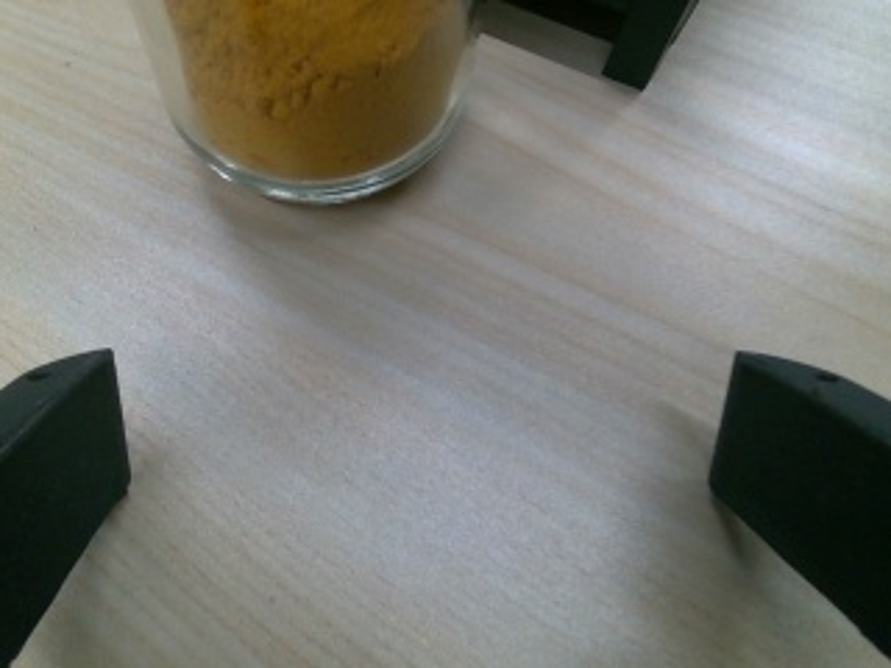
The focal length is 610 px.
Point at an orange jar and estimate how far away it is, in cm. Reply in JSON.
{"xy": [318, 84], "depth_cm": 12.7}
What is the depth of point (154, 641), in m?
0.117
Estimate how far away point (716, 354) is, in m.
0.148
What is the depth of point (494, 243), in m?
0.162
